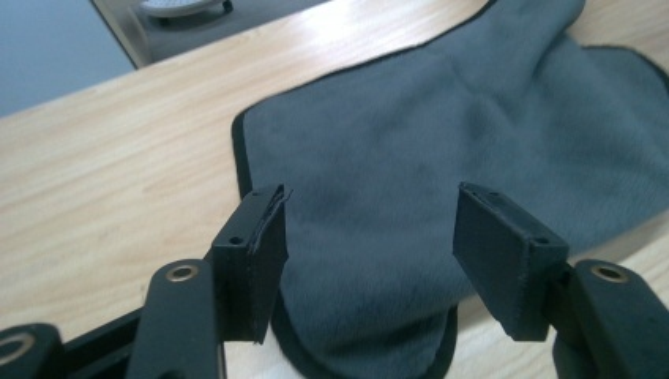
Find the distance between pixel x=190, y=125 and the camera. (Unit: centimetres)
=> 29.7
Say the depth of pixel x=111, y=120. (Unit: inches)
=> 12.4
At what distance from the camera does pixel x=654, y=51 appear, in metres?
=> 0.285
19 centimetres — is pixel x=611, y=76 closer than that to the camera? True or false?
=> False.
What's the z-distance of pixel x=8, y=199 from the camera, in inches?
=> 10.5
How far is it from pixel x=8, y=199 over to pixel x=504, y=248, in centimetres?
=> 35.1
